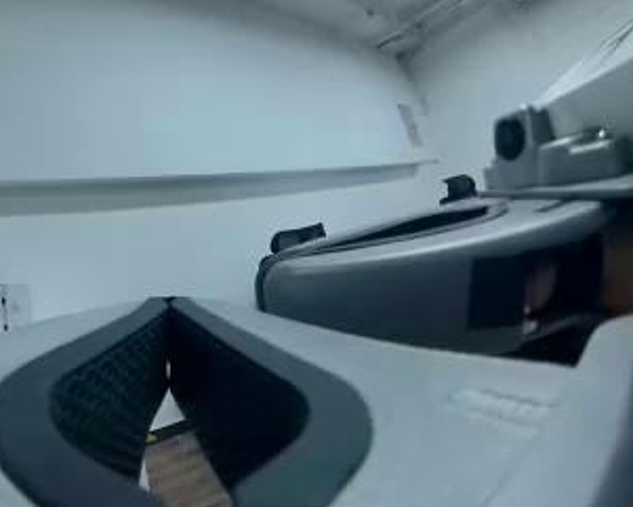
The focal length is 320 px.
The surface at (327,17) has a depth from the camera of 2.93 meters.
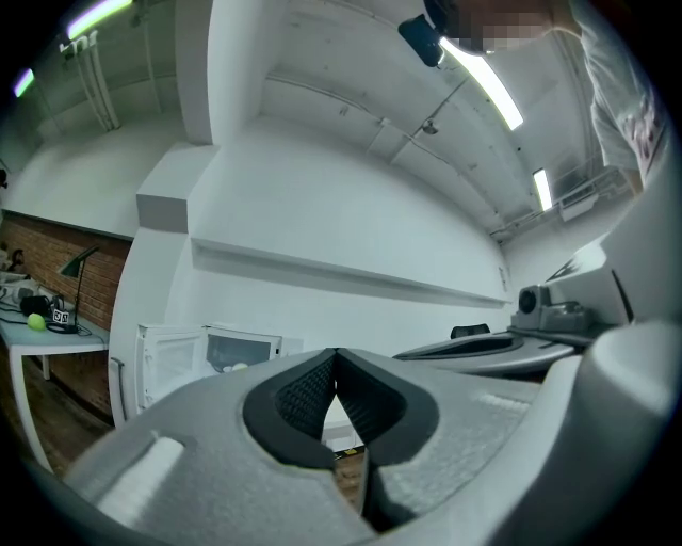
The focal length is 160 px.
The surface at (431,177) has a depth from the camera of 2.03 meters.
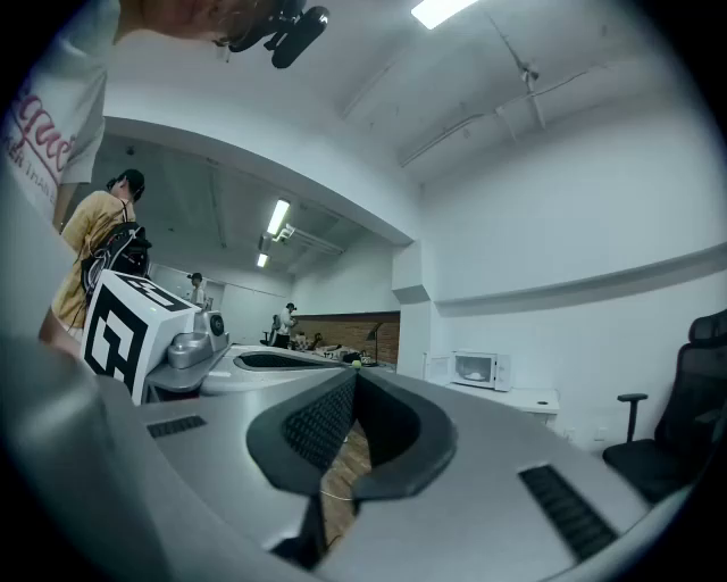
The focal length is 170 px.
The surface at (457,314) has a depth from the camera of 1.60 meters.
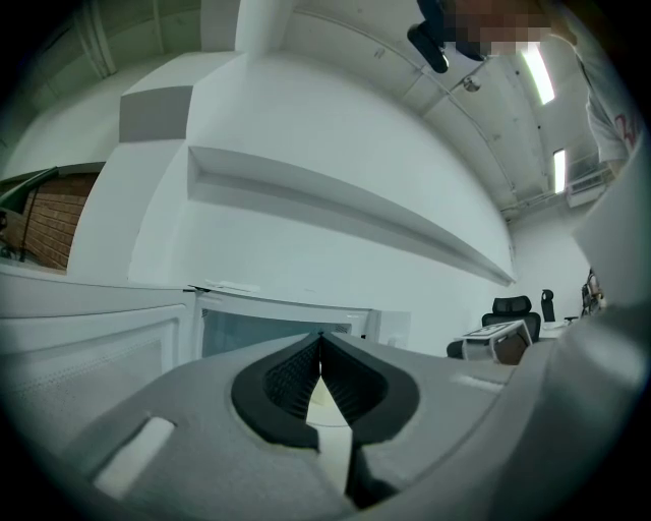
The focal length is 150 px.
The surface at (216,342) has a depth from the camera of 0.36 meters.
